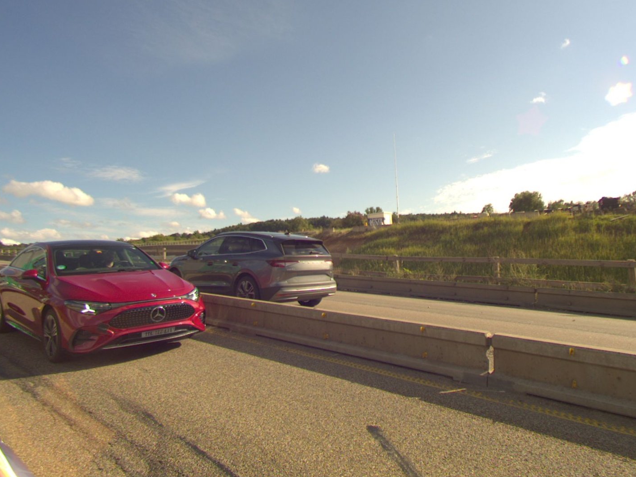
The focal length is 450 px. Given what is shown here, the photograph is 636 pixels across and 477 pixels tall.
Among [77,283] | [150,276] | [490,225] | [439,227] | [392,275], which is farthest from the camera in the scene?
[439,227]

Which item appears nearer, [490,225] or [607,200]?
[607,200]

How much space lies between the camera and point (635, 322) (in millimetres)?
8075

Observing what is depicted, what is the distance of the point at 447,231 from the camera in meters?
54.6

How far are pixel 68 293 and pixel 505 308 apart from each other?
29.2ft

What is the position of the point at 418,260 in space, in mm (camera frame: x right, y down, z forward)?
(3277, 710, 14327)

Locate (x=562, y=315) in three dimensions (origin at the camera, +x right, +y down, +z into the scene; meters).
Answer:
(5.21, 1.60, 9.16)

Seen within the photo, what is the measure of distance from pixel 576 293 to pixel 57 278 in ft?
33.8

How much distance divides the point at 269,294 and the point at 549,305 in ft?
22.4

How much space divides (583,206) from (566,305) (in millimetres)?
44336

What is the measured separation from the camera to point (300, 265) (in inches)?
304

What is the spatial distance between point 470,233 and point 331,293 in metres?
47.9

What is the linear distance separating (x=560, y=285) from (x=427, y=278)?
3848 mm

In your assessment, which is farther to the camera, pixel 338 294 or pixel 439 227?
pixel 439 227

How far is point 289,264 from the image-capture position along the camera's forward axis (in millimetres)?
7984

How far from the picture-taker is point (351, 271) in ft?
23.8

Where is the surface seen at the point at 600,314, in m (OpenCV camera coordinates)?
(6.41, 1.68, 9.69)

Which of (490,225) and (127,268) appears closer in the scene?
(127,268)

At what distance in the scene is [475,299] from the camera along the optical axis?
1177 centimetres

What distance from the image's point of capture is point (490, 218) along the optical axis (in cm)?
5212

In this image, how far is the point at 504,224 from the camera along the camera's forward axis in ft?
162

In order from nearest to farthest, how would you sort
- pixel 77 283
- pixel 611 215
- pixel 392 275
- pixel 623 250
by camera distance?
pixel 77 283 → pixel 392 275 → pixel 623 250 → pixel 611 215

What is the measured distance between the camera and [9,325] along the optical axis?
8374mm
